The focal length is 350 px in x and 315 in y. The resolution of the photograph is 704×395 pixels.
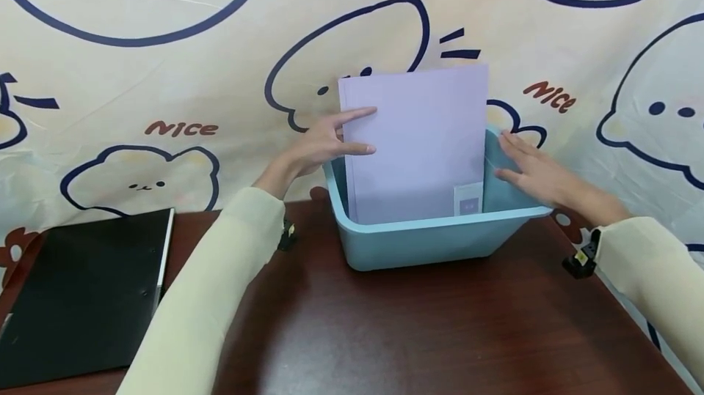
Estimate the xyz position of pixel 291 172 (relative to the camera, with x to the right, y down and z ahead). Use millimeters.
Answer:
(-81, -38, 468)

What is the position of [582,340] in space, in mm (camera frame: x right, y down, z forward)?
(334, 230, 554)

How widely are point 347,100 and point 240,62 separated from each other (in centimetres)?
18.0

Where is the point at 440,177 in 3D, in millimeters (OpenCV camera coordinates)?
(154, -39, 630)

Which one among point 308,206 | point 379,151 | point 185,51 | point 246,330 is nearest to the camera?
point 185,51

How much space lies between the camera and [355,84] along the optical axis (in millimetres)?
561

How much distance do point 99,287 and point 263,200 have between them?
0.355m

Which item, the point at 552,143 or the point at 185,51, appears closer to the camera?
the point at 185,51

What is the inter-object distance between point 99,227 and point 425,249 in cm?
59.2

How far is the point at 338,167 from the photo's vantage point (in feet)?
1.892

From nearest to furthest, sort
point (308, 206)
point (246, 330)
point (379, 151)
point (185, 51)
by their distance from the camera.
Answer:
point (185, 51)
point (246, 330)
point (379, 151)
point (308, 206)

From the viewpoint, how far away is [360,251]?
570 mm

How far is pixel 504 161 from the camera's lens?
60.3 cm

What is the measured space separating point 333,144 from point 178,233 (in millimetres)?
397

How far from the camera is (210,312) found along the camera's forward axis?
0.323m

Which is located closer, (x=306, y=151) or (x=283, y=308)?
(x=306, y=151)

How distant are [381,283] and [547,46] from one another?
1.650 ft

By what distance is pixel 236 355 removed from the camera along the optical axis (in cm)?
50.6

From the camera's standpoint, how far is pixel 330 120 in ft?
1.708

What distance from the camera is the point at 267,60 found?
0.442m

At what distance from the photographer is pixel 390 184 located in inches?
24.21

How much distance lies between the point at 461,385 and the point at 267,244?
34.8cm

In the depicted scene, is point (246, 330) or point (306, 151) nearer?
point (306, 151)
